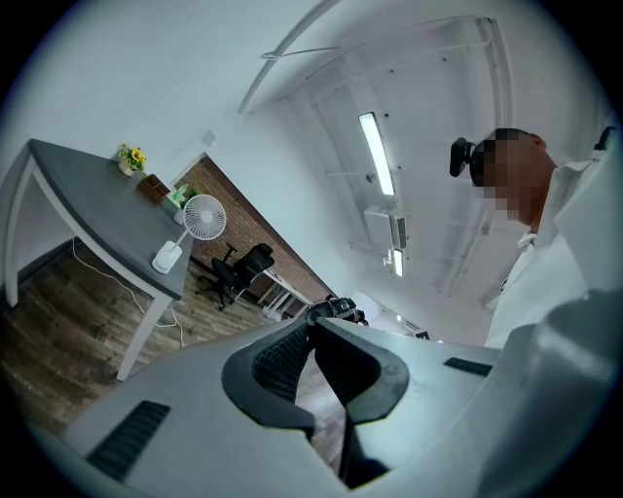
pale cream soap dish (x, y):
Not visible
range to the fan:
0.38 m
